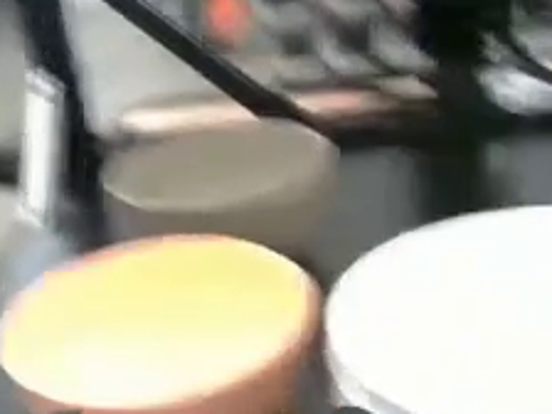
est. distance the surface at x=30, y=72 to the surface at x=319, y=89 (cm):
28.5
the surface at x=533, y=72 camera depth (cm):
71.2
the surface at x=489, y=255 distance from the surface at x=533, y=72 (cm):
41.0
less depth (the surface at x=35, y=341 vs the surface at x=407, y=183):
surface at x=35, y=341
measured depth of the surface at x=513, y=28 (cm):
70.3
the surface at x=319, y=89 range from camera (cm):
82.3
